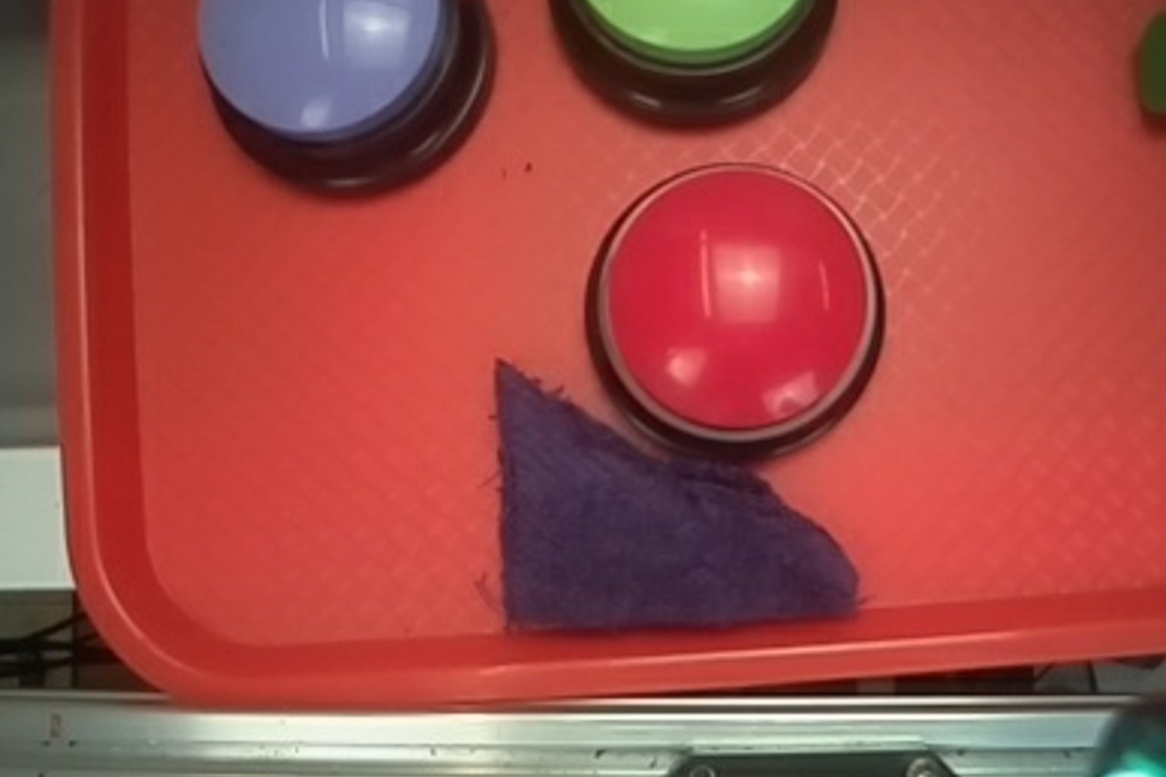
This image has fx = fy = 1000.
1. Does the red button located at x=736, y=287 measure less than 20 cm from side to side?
Yes.
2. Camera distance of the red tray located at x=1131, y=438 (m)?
0.305 m.
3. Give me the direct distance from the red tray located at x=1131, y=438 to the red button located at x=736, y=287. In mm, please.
132 mm.
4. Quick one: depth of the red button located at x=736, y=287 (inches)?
10.7 in.
